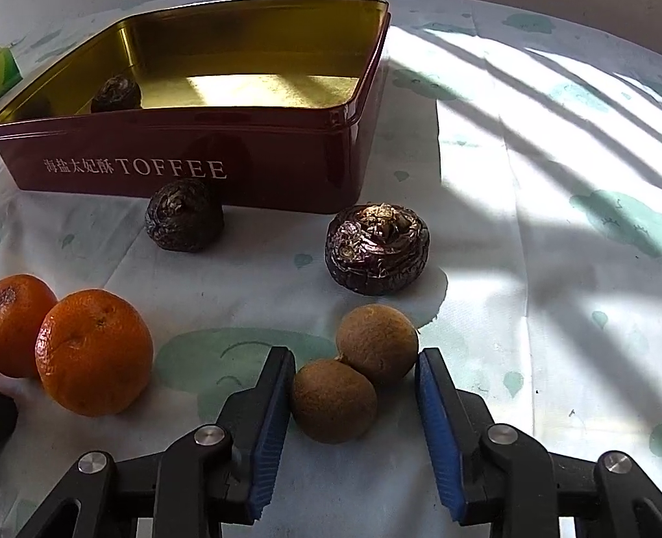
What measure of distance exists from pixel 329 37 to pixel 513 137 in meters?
0.159

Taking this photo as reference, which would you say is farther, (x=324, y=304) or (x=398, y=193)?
(x=398, y=193)

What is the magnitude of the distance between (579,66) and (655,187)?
7.12 inches

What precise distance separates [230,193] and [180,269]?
4.1 centimetres

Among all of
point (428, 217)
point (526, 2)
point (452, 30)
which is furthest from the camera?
point (526, 2)

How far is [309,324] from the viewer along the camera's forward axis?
0.459 feet

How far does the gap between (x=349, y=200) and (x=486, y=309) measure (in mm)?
74

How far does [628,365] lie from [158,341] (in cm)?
17.9

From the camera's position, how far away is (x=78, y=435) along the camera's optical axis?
11.3 cm

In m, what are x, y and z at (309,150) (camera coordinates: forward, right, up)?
(0.149, -0.009, 0.045)

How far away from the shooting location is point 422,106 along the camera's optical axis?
22.8cm

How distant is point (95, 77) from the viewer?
261 mm

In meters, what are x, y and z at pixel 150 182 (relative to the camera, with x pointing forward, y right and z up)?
(0.176, -0.088, 0.041)

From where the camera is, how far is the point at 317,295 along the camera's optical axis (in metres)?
0.147

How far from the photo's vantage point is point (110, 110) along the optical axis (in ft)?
0.732

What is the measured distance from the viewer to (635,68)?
304 mm

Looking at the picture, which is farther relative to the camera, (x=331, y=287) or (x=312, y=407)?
(x=331, y=287)

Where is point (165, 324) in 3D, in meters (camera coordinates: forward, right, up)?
(0.141, -0.063, -0.021)

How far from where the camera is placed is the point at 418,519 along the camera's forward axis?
3.82 inches

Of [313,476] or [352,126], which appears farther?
[352,126]

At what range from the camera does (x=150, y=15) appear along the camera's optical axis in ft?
0.876

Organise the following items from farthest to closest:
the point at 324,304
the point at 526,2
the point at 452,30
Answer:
the point at 526,2 → the point at 452,30 → the point at 324,304

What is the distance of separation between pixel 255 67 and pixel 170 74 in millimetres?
74
